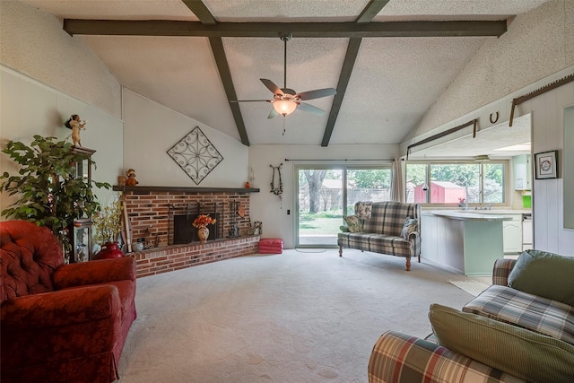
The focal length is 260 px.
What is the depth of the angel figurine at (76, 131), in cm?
292.0
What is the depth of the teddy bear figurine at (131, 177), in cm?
400.0
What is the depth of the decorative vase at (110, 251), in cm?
324.6
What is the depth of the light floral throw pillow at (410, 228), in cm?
433.8
